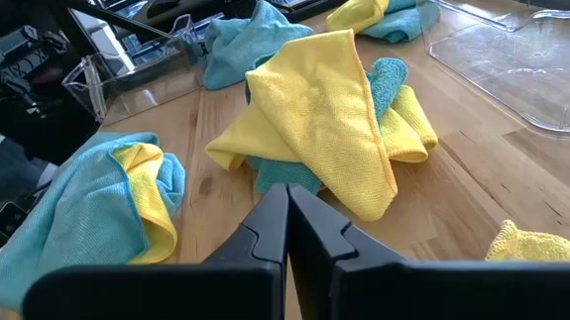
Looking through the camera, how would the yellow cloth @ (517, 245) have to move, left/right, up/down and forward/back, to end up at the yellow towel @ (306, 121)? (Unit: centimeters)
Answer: left by 10.9 cm; up by 7.9 cm; forward by 10.4 cm
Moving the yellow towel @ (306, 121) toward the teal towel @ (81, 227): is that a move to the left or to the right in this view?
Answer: left
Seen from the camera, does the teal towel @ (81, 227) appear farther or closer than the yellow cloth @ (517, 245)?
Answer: farther
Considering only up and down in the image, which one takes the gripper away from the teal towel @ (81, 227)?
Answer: up
